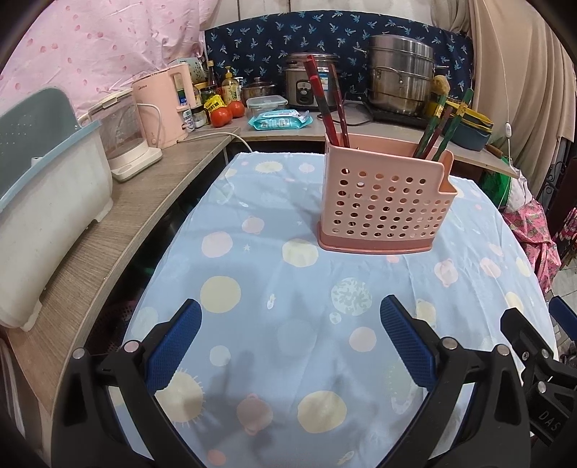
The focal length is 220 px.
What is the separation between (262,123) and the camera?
63.4 cm

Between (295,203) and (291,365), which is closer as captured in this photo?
(291,365)

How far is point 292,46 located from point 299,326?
1.197m

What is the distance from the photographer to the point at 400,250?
0.293 meters

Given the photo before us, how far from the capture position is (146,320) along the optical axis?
0.225m

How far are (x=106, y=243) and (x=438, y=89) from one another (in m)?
1.200

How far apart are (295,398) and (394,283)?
18.3cm

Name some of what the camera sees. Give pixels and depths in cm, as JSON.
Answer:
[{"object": "pink kettle", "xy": [162, 107], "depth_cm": 47.9}, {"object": "light blue cloth", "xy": [271, 266], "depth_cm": 28.4}]

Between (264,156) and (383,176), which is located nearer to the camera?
(383,176)

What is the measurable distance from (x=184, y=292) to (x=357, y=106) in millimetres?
1047

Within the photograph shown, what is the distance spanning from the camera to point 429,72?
53.8 cm

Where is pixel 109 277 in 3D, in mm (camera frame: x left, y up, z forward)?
(241, -58, 221)

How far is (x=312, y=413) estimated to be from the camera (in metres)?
0.157

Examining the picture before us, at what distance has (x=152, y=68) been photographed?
1.855 ft

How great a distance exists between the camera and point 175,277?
0.903 feet

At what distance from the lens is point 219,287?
0.264 m

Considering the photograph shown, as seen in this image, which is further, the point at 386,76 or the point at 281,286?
the point at 386,76

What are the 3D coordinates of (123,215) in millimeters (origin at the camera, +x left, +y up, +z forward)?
(299, 32, 318)
